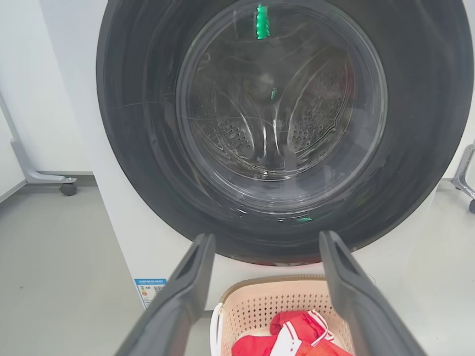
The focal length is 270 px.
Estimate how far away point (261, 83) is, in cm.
40.1
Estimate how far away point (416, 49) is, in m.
0.30
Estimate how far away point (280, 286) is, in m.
0.53
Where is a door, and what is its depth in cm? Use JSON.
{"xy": [416, 109], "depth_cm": 33.4}
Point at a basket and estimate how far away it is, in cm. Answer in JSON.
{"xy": [263, 283], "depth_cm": 52.5}
